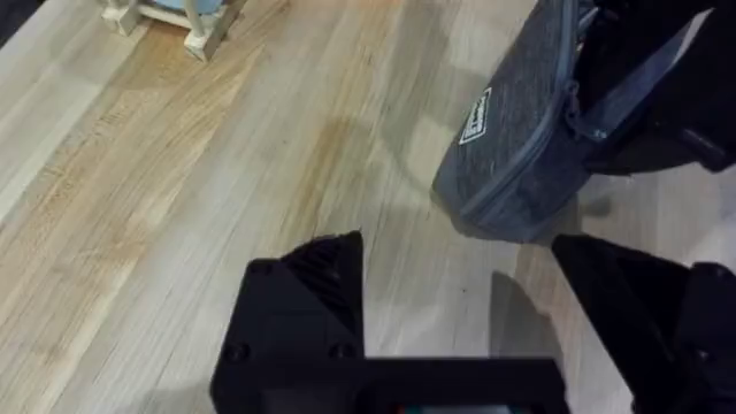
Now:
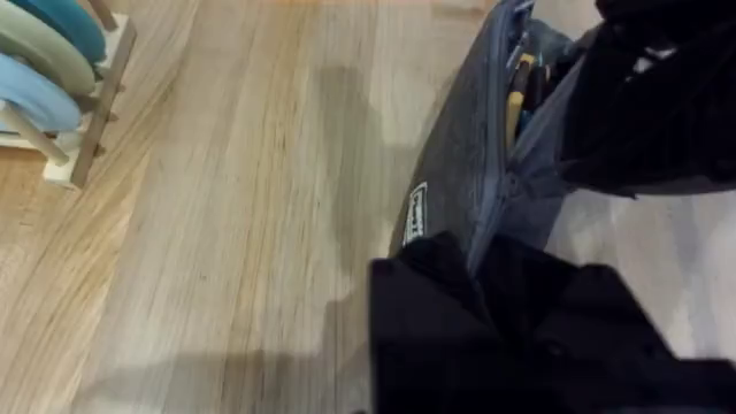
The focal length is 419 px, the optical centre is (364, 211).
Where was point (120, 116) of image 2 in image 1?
[246, 16]
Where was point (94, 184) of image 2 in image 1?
[217, 60]
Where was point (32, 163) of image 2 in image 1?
[177, 37]
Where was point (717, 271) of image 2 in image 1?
out of view
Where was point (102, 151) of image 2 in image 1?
[228, 38]
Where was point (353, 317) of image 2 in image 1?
[400, 198]
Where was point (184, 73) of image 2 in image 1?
out of view
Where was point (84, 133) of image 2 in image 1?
[219, 19]
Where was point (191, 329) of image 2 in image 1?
[268, 176]
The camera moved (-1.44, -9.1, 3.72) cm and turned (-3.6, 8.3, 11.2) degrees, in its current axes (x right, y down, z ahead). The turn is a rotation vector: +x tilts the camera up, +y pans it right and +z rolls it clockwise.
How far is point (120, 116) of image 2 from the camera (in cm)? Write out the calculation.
In image 1: (246, 16)
Lens distortion: small
With the camera's turn undone = (246, 16) rotated by (3.6, -8.3, -11.2) degrees = (130, 6)
Shift in y = 6 - 116 = -110 px
Pixels from centre = 6 - 211 = -205 px
Depth = (focal length * move down - pixels from centre * move ahead) / shift = (419 * (-9.1) - (-205) * 3.72) / (-110) = (-3812.9 - (-762.6)) / (-110) = -3050.3 / (-110) = 27.7 cm
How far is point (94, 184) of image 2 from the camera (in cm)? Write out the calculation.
In image 1: (217, 60)
Lens distortion: small
With the camera's turn undone = (217, 60) rotated by (3.6, -8.3, -11.2) degrees = (108, 59)
Shift in y = 59 - 184 = -125 px
Pixels from centre = 59 - 211 = -152 px
Depth = (focal length * move down - pixels from centre * move ahead) / shift = (419 * (-9.1) - (-152) * 3.72) / (-125) = (-3812.9 - (-565.44)) / (-125) = -3247.46 / (-125) = 26.0 cm
